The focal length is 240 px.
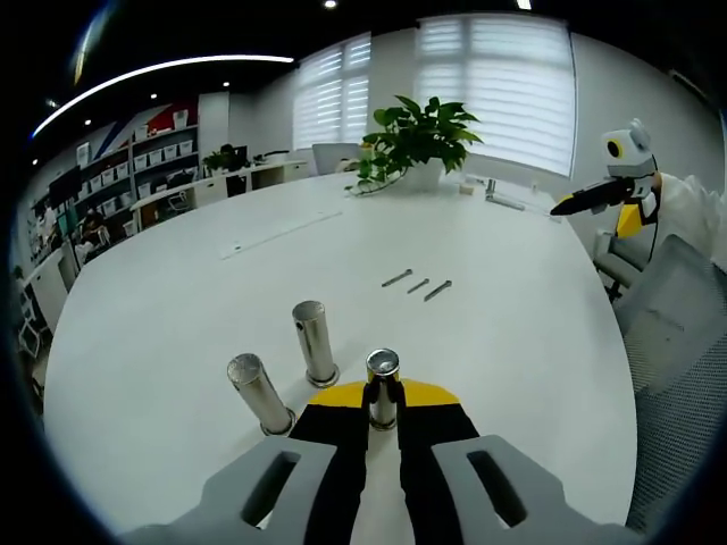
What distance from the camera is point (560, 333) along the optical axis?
0.205 metres

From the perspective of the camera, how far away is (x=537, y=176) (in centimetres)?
172.8

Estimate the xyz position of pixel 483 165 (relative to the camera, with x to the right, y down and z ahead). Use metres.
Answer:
(1.009, -1.087, 2.007)

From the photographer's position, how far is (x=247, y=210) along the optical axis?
0.586 m

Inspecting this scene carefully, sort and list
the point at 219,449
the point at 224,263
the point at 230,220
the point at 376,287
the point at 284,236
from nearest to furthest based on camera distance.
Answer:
the point at 219,449 < the point at 376,287 < the point at 224,263 < the point at 284,236 < the point at 230,220

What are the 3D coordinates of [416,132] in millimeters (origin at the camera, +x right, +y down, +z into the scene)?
(118, -461, 663)

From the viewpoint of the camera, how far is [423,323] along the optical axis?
0.227m

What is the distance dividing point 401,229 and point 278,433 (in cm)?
39.0

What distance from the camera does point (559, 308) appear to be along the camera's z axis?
0.243 metres

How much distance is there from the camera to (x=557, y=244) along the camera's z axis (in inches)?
17.41

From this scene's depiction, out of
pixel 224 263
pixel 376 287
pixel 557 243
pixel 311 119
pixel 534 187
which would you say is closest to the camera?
pixel 376 287

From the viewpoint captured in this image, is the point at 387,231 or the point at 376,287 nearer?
the point at 376,287

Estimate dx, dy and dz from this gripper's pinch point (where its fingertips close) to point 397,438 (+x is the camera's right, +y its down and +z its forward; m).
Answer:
(0.008, 0.044, 0.013)

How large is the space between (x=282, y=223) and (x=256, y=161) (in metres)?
3.361

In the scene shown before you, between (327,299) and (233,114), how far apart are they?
5.674 metres

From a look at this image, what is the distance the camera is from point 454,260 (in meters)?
0.343

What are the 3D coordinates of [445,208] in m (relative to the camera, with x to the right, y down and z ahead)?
(0.179, -0.185, 0.614)

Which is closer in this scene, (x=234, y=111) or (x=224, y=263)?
(x=224, y=263)

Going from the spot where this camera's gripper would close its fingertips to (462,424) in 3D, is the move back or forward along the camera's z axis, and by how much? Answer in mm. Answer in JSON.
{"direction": "back", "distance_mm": 47}

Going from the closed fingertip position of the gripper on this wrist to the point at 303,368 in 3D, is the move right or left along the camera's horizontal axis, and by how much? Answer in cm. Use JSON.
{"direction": "left", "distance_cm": 6.3}

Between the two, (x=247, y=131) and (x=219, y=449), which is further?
(x=247, y=131)

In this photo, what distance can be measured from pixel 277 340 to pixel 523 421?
0.214 m

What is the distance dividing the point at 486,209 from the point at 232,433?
2.483 feet

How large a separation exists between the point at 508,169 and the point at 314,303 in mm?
2377

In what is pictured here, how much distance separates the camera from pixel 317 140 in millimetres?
3174

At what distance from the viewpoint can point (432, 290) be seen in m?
0.276

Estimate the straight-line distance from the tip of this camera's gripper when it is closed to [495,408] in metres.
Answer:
0.094
